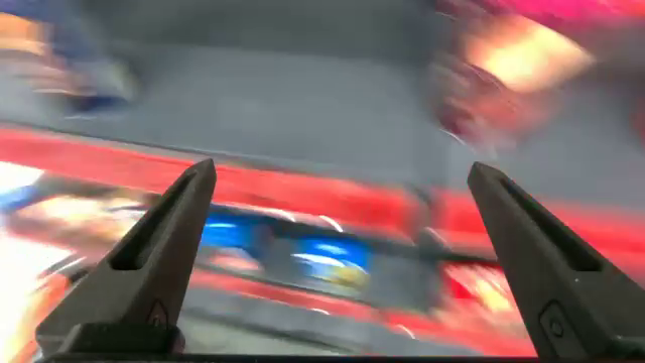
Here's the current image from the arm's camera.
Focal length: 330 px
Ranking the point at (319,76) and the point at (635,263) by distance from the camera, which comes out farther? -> point at (319,76)
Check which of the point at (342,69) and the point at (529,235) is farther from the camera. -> point at (342,69)
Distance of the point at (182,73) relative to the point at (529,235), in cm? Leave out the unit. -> 35.2
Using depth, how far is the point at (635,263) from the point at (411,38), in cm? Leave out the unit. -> 27.4
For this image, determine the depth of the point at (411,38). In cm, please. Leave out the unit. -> 35.1
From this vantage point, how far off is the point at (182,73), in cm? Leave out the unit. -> 34.7
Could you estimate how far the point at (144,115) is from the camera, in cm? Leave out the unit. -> 31.9
